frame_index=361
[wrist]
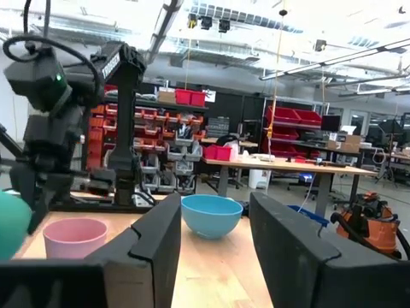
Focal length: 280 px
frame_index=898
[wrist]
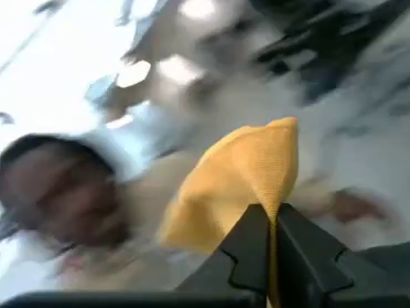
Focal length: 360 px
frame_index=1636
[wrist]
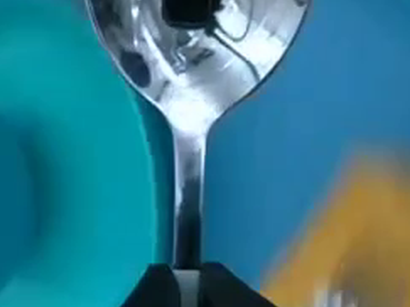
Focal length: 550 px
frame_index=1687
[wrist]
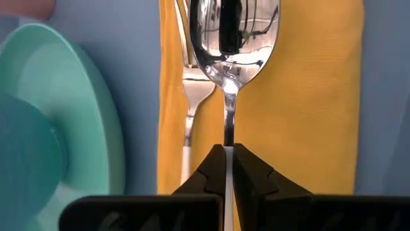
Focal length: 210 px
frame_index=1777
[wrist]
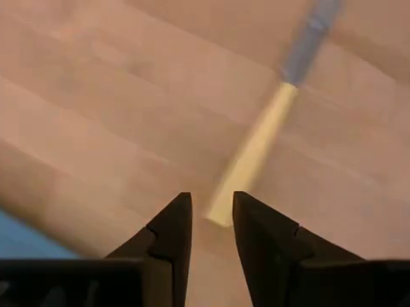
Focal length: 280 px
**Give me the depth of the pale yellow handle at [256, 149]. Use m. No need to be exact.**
0.2

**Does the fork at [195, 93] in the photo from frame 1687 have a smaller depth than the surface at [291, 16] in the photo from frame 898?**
Yep.

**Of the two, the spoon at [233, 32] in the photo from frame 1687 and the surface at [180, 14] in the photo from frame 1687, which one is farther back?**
surface at [180, 14] in the photo from frame 1687

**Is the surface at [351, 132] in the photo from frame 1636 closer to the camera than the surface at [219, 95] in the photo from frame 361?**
Yep.

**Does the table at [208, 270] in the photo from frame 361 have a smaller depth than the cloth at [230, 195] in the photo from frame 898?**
Nope.

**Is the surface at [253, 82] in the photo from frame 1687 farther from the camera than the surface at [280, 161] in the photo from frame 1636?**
Nope.

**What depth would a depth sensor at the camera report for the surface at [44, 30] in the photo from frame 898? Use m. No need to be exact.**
2.4

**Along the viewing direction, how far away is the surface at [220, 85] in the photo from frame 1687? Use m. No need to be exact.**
0.1

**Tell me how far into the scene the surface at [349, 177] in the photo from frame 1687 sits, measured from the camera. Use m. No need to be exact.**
0.1

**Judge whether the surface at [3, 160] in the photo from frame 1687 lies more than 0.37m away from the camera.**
Nope.

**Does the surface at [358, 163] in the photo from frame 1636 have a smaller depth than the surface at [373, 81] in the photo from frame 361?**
Yep.

